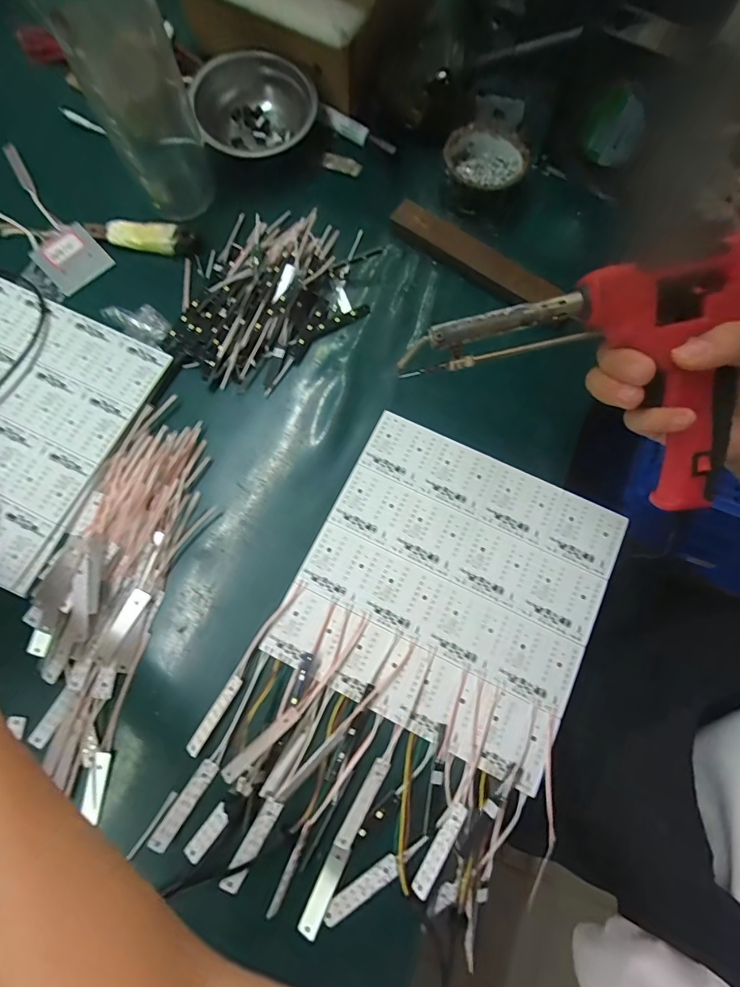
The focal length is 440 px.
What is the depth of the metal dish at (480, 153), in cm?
43.4
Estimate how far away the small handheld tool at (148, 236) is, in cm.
43.4
